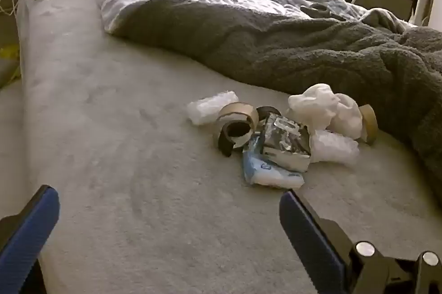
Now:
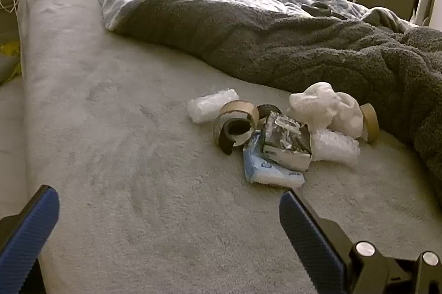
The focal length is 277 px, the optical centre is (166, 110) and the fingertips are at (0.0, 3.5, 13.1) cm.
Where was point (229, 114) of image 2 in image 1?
[228, 116]
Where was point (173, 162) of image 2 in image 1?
[171, 164]
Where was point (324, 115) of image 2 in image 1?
[323, 116]
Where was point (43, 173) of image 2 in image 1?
[42, 176]
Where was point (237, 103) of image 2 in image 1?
[236, 105]
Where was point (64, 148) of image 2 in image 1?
[62, 151]
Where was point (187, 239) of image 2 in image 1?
[186, 240]
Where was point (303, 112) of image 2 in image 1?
[302, 113]
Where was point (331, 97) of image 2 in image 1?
[329, 98]
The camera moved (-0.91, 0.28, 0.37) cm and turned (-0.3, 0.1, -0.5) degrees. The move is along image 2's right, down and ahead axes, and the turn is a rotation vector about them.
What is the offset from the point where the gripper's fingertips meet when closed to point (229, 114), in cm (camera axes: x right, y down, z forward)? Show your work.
In image 1: (228, 116)
Lens distortion: small
With the camera's turn undone = (228, 116) rotated by (0.3, -0.1, 0.5) degrees = (227, 115)
Disparity in x = 227 − 229 = -2 px, too small to triangulate
Estimated depth ≈ 29.3 cm
Right of the camera = (x − centre x) × depth ÷ focal length = (229 − 166) × 29.3 ÷ 277 = 6.7 cm
Down from the camera = (y − centre y) × depth ÷ focal length = (114 − 110) × 29.3 ÷ 277 = 0.4 cm
From the fingertips = (right, down, depth) − fingertips = (6.7, 0.4, 29.3) − (0.0, 3.5, 13.1) = (6.7, -3.1, 16.2) cm
Between the fingers? no
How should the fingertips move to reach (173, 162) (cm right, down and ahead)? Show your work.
In image 1: (171, 164)
Lens distortion: small
With the camera's turn undone = (171, 164) rotated by (0.3, -0.1, 0.5) degrees = (170, 163)
Disparity in x = 170 − 173 = -3 px, too small to triangulate
Estimated depth ≈ 27.5 cm
Right of the camera = (x − centre x) × depth ÷ focal length = (173 − 166) × 27.5 ÷ 277 = 0.7 cm
Down from the camera = (y − centre y) × depth ÷ focal length = (162 − 110) × 27.5 ÷ 277 = 5.2 cm
From the fingertips = (right, down, depth) − fingertips = (0.7, 5.2, 27.5) − (0.0, 3.5, 13.1) = (0.7, 1.7, 14.4) cm
Between the fingers? no
